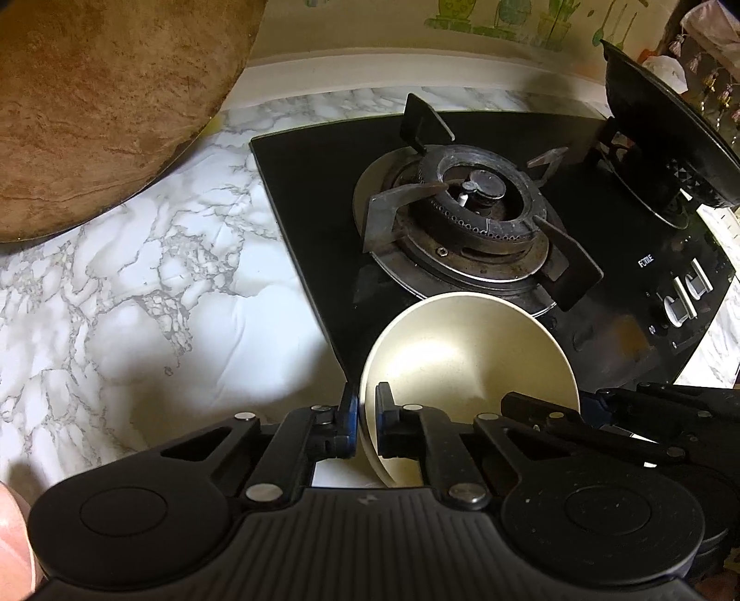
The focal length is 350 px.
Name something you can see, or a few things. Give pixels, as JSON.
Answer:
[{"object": "dark pan", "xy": [666, 130]}]

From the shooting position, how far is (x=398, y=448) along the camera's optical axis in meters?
0.105

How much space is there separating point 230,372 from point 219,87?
23.3cm

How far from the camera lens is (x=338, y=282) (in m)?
0.244

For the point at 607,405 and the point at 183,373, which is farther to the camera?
the point at 183,373

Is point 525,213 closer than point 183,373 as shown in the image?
No

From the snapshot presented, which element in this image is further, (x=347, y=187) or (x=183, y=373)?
(x=347, y=187)

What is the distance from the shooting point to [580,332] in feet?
0.803

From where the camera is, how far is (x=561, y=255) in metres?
0.252

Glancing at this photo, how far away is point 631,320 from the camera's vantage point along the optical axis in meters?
0.258

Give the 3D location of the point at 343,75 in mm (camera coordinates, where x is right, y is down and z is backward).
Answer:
(-30, -302, -377)

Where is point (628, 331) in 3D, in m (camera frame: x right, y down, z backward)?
(0.243, 0.022, -0.252)

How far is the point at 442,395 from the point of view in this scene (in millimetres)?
190

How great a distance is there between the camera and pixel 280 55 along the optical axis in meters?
0.322

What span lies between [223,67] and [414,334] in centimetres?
25.8

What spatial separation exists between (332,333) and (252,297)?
64 mm

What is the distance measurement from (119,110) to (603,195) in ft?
1.745

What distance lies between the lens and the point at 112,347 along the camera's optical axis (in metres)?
0.201
